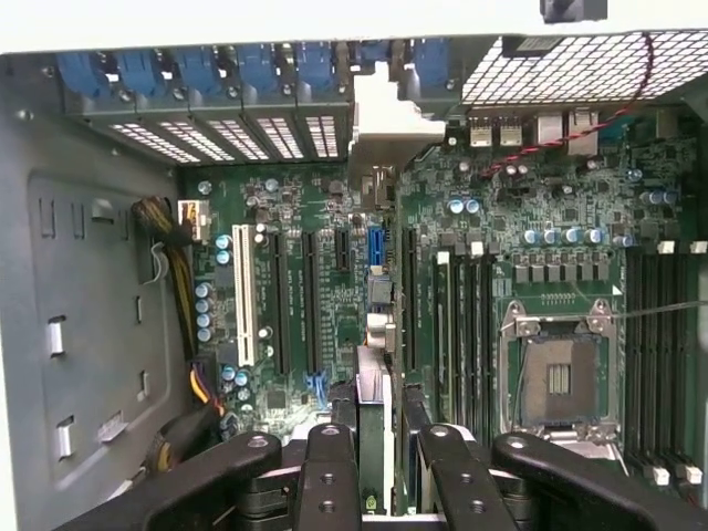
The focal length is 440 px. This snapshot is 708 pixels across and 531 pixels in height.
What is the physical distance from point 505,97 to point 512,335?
14.3cm

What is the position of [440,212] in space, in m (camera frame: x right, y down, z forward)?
(0.055, -0.036, 0.273)

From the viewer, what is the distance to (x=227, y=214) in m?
0.272

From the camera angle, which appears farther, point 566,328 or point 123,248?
point 566,328

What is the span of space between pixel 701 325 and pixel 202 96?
12.63 inches

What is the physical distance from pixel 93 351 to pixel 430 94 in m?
0.170

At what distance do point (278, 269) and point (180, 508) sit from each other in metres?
0.197

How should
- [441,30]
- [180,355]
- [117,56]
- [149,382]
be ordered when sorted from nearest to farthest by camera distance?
[441,30] → [117,56] → [149,382] → [180,355]

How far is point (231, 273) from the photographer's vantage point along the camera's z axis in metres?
0.268

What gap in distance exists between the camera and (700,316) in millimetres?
279

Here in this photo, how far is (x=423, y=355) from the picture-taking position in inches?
10.93

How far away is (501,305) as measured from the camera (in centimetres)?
27.6

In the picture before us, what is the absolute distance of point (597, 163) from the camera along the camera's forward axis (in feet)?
0.894

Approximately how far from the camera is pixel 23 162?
14.3cm

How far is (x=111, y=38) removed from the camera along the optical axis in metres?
0.122

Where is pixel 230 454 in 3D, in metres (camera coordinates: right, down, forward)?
(-0.027, 0.040, 0.095)

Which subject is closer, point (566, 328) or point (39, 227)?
point (39, 227)

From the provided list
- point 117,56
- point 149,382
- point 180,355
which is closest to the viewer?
point 117,56

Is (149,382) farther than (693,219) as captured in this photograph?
No

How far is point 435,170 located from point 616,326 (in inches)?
6.05

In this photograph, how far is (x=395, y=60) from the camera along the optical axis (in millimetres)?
161

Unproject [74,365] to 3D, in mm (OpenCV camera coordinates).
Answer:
(-107, 37, 166)

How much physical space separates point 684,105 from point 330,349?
0.249m
